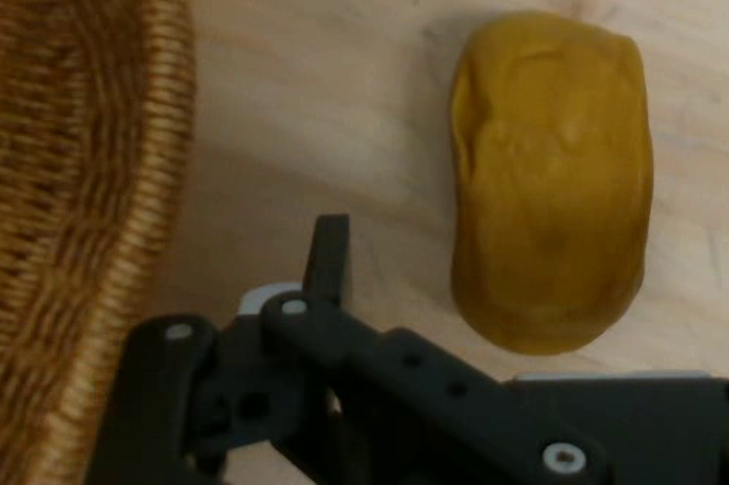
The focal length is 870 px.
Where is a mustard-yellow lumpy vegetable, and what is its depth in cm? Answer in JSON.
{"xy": [554, 178], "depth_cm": 23.6}
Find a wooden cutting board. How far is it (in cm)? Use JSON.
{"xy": [367, 6], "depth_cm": 27.9}
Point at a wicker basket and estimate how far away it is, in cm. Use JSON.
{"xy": [65, 196], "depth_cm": 26.1}
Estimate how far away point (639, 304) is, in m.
0.269
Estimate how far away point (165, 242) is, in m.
0.193
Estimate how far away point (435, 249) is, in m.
0.269
